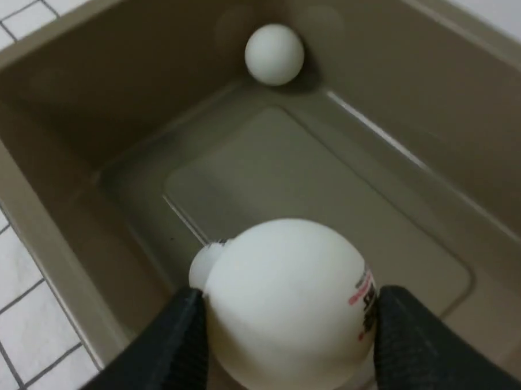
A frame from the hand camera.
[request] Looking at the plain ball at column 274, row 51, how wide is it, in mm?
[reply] About 42 millimeters.
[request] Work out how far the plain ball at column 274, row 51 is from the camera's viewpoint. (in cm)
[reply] The camera is 36.0 centimeters from the plain ball at column 274, row 51.
